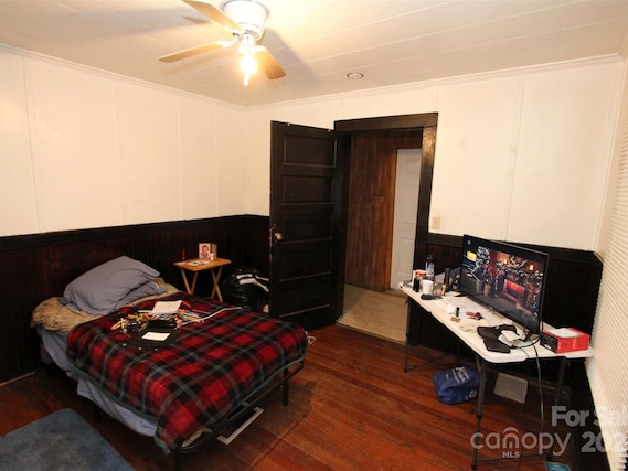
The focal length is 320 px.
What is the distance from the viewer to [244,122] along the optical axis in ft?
13.7

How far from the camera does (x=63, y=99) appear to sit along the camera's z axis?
2590 mm

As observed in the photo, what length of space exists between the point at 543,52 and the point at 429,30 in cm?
94

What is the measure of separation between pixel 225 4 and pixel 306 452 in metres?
2.55

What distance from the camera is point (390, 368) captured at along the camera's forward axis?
9.28ft

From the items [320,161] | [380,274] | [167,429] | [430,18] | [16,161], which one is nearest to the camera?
[167,429]

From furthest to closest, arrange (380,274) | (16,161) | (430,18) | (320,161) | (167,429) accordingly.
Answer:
(380,274) → (320,161) → (16,161) → (430,18) → (167,429)

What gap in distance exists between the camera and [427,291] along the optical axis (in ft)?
8.44

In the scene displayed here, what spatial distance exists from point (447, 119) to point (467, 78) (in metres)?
0.35

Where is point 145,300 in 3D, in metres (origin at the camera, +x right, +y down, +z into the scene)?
(-1.43, 0.55, 2.69)

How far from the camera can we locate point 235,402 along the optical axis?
174 centimetres

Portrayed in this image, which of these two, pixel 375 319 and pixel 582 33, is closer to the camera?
pixel 582 33

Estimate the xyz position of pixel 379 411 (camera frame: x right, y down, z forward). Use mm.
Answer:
(466, 1266, 2280)

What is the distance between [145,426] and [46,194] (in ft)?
6.78

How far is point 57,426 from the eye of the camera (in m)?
2.06

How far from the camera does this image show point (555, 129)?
2428 millimetres

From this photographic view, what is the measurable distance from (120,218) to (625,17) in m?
3.92

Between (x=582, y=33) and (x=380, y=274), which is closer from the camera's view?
(x=582, y=33)

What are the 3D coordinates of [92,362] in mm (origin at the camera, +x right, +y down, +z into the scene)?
(-1346, 770, 1919)

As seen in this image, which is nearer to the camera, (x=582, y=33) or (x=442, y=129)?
(x=582, y=33)

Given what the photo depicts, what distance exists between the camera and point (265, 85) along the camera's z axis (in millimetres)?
3142

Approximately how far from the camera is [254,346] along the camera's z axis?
6.60ft

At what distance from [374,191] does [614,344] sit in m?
3.55
